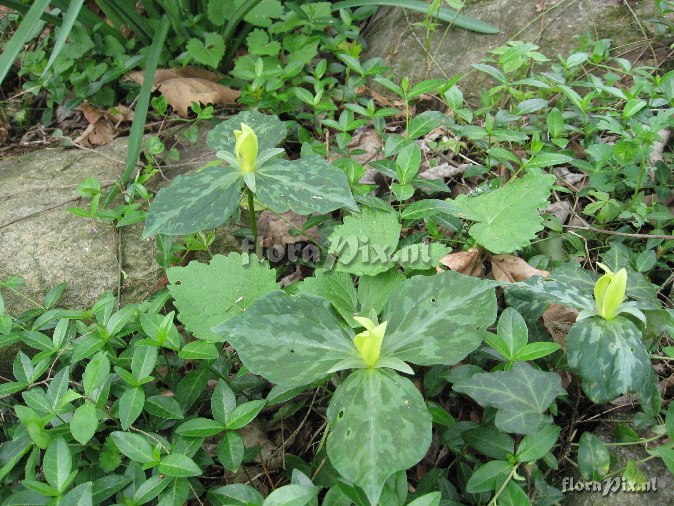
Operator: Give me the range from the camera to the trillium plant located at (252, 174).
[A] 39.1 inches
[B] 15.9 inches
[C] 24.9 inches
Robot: [B] 15.9 inches
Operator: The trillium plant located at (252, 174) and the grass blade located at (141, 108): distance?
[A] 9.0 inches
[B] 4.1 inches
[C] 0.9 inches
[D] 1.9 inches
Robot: [A] 9.0 inches
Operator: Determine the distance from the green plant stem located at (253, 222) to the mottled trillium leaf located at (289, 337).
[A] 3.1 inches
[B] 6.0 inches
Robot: [B] 6.0 inches
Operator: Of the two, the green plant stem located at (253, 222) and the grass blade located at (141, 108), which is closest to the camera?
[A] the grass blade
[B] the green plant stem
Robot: [B] the green plant stem
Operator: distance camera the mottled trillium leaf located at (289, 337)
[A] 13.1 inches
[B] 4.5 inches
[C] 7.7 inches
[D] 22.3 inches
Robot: [A] 13.1 inches
